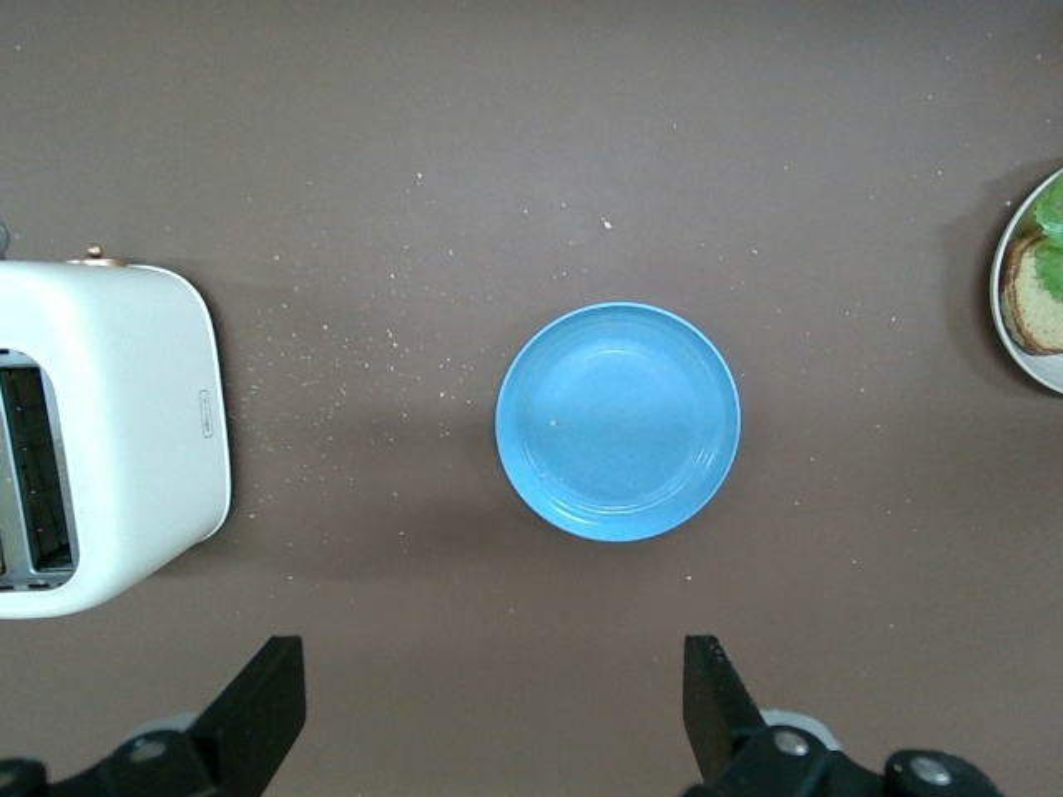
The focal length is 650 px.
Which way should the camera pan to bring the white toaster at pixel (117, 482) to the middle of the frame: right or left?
left
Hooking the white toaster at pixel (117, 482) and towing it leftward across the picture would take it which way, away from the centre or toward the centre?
away from the centre
